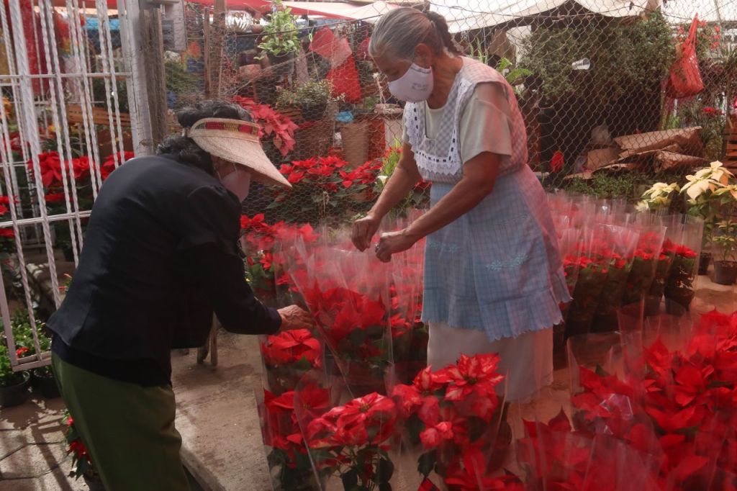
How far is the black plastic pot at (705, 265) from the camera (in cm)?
498.8
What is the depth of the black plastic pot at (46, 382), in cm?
346.7
